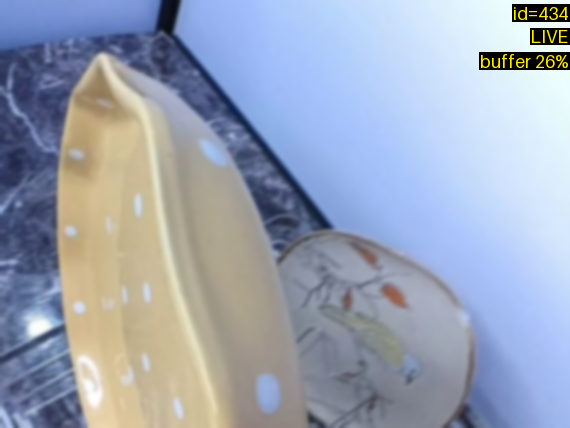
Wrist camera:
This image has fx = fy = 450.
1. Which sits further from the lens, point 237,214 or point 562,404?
point 562,404
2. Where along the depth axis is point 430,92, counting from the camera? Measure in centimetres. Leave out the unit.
45
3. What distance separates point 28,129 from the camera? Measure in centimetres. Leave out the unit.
52
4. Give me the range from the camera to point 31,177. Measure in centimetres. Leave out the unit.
47
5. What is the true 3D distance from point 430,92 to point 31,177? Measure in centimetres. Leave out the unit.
46
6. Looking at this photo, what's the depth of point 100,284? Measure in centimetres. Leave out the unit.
20
